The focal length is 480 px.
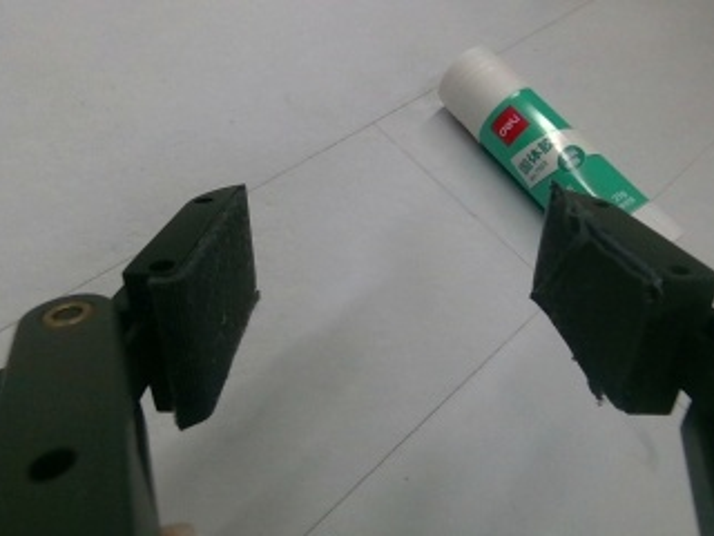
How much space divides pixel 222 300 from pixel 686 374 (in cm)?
8.1

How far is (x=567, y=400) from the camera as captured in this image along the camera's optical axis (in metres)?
0.140

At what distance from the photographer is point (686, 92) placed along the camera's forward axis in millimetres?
217

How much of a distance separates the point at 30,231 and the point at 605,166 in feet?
0.589

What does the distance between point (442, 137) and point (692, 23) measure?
169 millimetres

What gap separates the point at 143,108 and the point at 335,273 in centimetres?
9.6

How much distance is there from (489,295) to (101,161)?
0.135 metres

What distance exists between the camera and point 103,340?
0.069m

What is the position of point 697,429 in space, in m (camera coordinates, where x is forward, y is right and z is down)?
(0.072, 0.051, 0.024)

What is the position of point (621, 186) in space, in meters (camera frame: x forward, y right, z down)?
(0.150, 0.083, -0.026)

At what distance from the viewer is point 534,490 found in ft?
0.413

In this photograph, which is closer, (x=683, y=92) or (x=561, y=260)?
(x=561, y=260)

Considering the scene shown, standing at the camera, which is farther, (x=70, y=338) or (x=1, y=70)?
(x=1, y=70)

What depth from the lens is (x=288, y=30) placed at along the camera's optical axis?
206 mm

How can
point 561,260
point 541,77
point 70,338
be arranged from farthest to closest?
point 541,77
point 561,260
point 70,338

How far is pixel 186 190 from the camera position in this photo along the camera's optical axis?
0.160 metres

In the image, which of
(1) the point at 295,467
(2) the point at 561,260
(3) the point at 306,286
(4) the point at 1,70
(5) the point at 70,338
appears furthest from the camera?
(4) the point at 1,70

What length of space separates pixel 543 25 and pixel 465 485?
0.211 metres

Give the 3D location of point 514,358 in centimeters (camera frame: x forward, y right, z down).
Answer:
(14.4, 4.7, 2.7)

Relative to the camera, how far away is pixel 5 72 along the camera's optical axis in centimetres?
17.6

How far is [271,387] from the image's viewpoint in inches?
5.18

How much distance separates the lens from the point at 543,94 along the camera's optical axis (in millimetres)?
204
